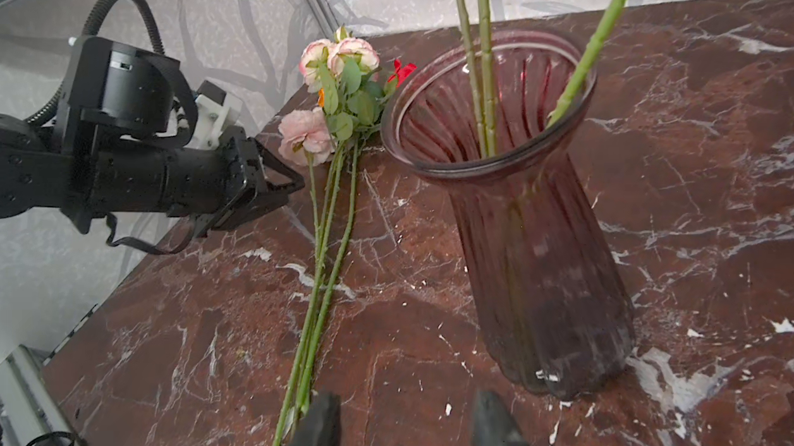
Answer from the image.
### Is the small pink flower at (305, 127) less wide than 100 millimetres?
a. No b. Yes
b. Yes

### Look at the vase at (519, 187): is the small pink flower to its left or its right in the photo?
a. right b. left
b. left

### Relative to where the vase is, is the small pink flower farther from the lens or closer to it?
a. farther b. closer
a. farther

